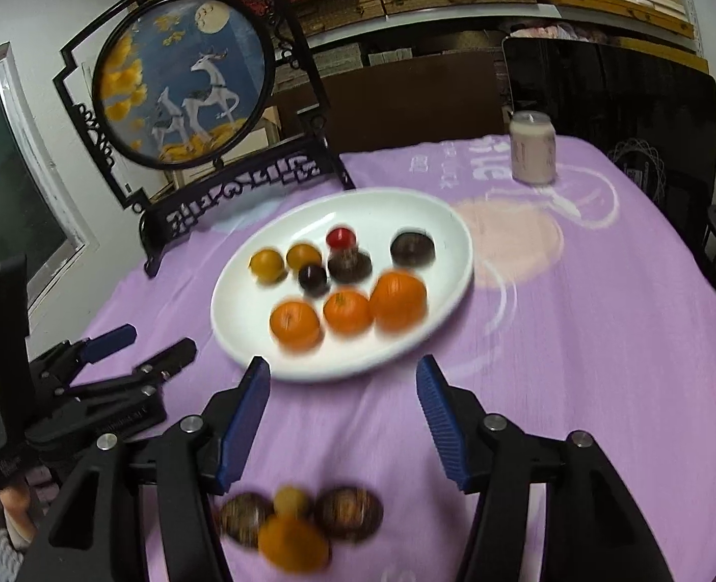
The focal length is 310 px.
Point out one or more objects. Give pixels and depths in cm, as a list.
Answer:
- white plate (243, 338): 26.8 cm
- red tomato (340, 237): 32.0 cm
- pale can (533, 154): 32.5 cm

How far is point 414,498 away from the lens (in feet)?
0.506

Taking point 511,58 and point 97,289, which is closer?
point 511,58

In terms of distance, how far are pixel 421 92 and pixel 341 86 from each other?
289mm

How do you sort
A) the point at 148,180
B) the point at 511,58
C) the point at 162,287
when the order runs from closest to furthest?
the point at 162,287
the point at 511,58
the point at 148,180

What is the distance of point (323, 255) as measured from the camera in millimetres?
346

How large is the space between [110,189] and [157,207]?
10.2cm

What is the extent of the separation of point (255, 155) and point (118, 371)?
38.2 centimetres

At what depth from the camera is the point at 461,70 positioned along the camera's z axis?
2.630 feet

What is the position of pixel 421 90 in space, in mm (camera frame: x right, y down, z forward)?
(222, -673, 891)

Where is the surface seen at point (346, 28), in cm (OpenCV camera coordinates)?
(-3.0, -90.0, 79.8)

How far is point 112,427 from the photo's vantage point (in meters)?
0.107

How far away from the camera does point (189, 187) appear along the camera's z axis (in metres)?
0.460

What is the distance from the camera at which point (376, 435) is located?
191mm

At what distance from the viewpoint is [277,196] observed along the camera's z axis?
527 millimetres

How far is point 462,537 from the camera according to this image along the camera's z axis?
12.8 cm

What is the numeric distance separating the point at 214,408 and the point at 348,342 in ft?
0.563
